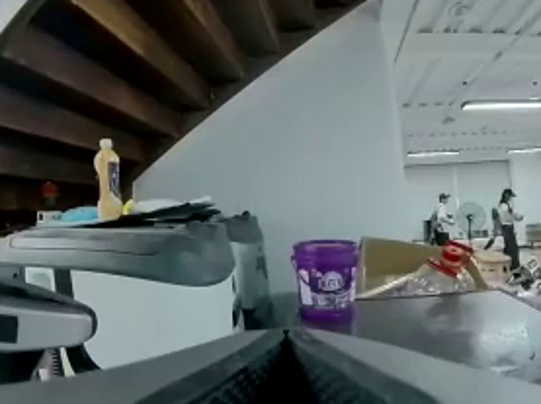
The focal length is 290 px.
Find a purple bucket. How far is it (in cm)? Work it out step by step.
Location: (325, 268)
Opposite edges: (297, 280), (354, 280)
Span in the image = 354 − 297 = 57 px
Real span ≈ 13.3 cm
Depth = focal length × real span ÷ span in the image = 290 × 13.3 ÷ 57 = 67.7 cm
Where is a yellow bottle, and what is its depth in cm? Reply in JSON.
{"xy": [108, 162], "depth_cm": 70.3}
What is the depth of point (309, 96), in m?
1.777
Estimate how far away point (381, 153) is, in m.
1.802
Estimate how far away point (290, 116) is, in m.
1.775
